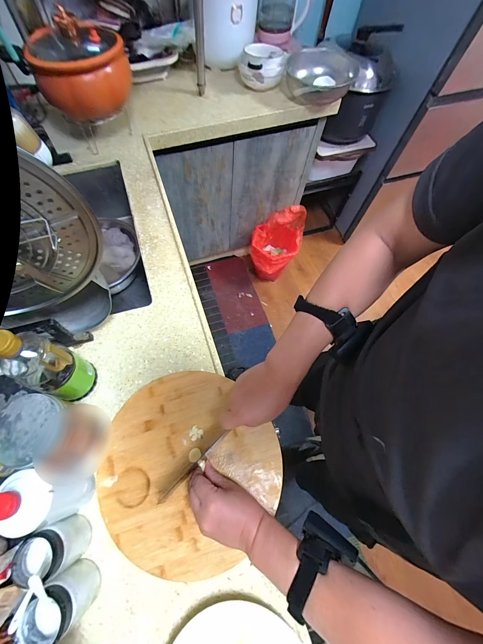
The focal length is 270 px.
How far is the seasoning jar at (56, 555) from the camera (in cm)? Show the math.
Edge pixels: (10, 575), (91, 527)
Real size ~ 14.2 cm
Size in pixels = sqrt((91 - 10)**2 + (575 - 527)**2) = 94 px
Distance = focal length * real size / size in pixels = 270 * 14.2 / 94 = 40.8 cm
